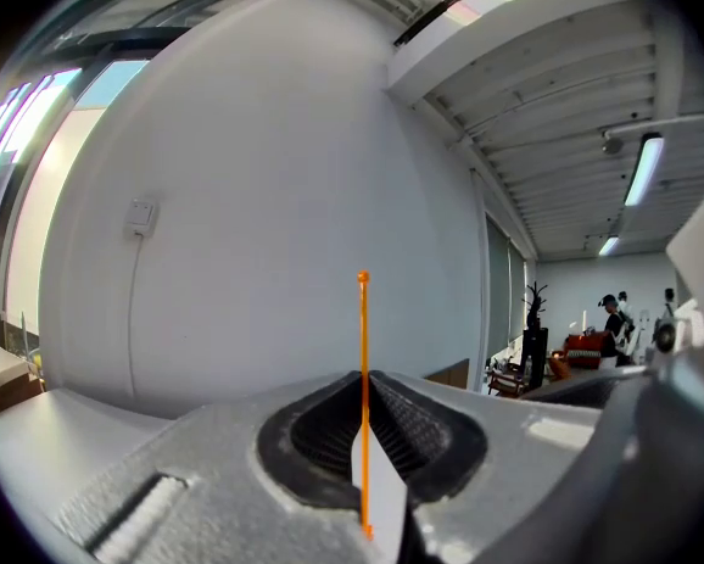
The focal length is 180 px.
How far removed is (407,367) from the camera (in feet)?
2.56

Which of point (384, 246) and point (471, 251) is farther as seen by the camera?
point (471, 251)

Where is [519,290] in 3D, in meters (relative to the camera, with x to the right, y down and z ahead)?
(3.253, 0.156, 2.765)

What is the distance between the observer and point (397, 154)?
0.84 meters

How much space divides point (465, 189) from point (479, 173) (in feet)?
1.62

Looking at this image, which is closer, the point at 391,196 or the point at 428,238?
the point at 391,196

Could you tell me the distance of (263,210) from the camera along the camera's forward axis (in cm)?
51.7

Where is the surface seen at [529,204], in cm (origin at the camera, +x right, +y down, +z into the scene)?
(258.4, -118.2, 189.5)

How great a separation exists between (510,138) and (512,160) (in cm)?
32.5

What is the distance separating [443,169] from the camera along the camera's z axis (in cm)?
108.4

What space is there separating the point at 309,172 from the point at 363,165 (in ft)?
0.85

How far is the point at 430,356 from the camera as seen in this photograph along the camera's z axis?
877 millimetres

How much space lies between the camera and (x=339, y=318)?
0.63 meters

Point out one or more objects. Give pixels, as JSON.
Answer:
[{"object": "stick", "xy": [363, 342]}]

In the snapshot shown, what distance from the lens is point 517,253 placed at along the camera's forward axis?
9.205 ft

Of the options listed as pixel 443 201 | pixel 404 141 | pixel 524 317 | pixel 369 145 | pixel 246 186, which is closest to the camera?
pixel 246 186

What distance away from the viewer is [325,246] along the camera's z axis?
0.62m

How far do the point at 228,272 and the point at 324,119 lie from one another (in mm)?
705
